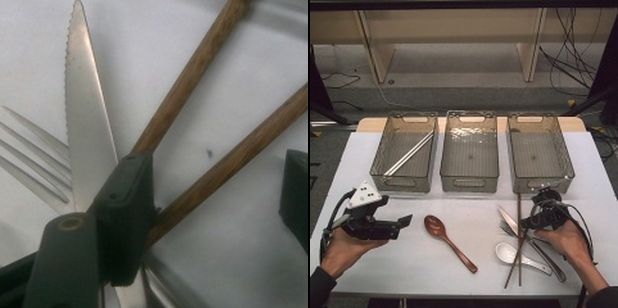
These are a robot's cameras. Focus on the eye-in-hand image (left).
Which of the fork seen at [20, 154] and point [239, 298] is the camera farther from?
The fork seen at [20, 154], by depth.
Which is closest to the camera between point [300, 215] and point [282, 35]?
point [300, 215]
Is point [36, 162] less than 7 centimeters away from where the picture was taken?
no
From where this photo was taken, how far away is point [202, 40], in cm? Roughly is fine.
Somewhere near 12 centimeters.
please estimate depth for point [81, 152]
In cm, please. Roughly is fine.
Close to 11 centimeters.
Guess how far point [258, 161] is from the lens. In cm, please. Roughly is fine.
11 centimeters.
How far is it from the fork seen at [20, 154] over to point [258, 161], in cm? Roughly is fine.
Best guess: 10 centimeters.
